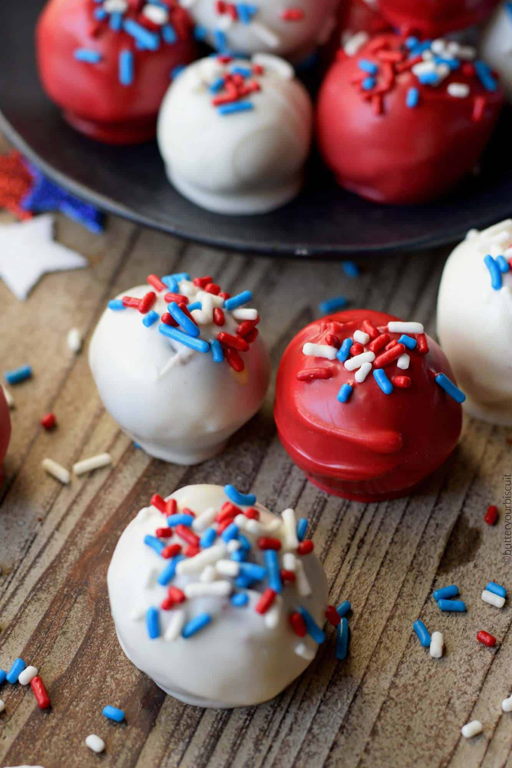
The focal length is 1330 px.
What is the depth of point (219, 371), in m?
0.249
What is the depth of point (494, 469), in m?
0.269
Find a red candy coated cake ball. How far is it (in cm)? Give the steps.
Position in the image: (367, 415)
Opposite edges: (284, 354), (439, 464)
Span in pixels = sqrt((439 - 284)^2 + (464 - 354)^2) = 190 px
Physical span: about 3.5 cm
Depth = focal length * physical span / span in pixels = 1330 * 3.5 / 190 = 24.5 cm
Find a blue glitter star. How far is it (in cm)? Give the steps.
Position in the image: (60, 202)
Opposite edges: (25, 161), (103, 225)
Span in pixels = sqrt((103 - 25)^2 + (225 - 161)^2) = 101 px
Physical span: about 2.4 cm
Depth = focal length * physical span / span in pixels = 1330 * 2.4 / 101 = 31.6 cm
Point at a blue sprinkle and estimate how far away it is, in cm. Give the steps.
Position in the image: (184, 338)
Opposite edges: (158, 326), (209, 350)
Span in pixels = sqrt((209 - 158)^2 + (350 - 326)^2) = 56 px
Physical span: about 1.0 cm
Depth = focal length * physical span / span in pixels = 1330 * 1.0 / 56 = 23.8 cm
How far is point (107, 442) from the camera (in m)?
0.273
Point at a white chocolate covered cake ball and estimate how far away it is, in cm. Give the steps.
Position in the image: (217, 597)
Opposite edges: (137, 517), (298, 673)
Span in pixels = sqrt((298 - 137)^2 + (673 - 517)^2) = 224 px
Physical span: about 3.8 cm
Depth = focal length * physical span / span in pixels = 1330 * 3.8 / 224 = 22.6 cm
